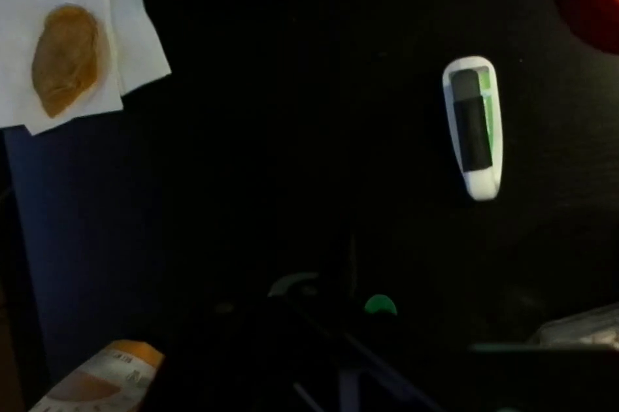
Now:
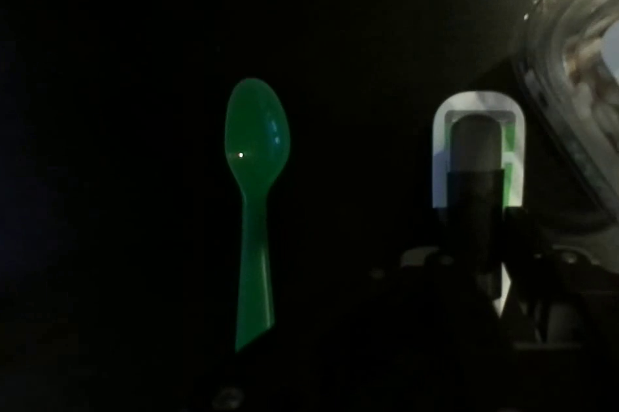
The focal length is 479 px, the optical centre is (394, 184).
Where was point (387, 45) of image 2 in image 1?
[462, 290]
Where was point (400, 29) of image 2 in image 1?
[471, 284]
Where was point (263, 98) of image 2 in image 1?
[385, 301]
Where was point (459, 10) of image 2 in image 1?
[507, 284]
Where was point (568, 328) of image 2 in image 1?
on the gripper
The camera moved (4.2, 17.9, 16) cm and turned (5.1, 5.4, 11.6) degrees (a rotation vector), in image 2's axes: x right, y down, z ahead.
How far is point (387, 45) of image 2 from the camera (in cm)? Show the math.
Same point in image 1: (462, 290)
Lens distortion: small
With the camera's turn undone = (462, 290) rotated by (-5.1, -5.4, -11.6) degrees = (442, 322)
Shift in y = 322 − 45 = 277 px
Pixels from centre = 322 − 184 = 138 px
Depth = (focal length × move down − pixels from centre × move ahead) ÷ shift = (479 × 17.9 − 138 × 16) ÷ 277 = (8574.1 − 2208) ÷ 277 = 6366.1 ÷ 277 = 23.0 cm
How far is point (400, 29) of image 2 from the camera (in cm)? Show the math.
Same point in image 1: (471, 284)
Lens distortion: small
With the camera's turn undone = (471, 284) rotated by (-5.1, -5.4, -11.6) degrees = (450, 314)
Shift in y = 314 − 29 = 285 px
Pixels from centre = 314 − 184 = 130 px
Depth = (focal length × move down − pixels from centre × move ahead) ÷ shift = (479 × 17.9 − 130 × 16) ÷ 285 = (8574.1 − 2080) ÷ 285 = 6494.1 ÷ 285 = 22.8 cm
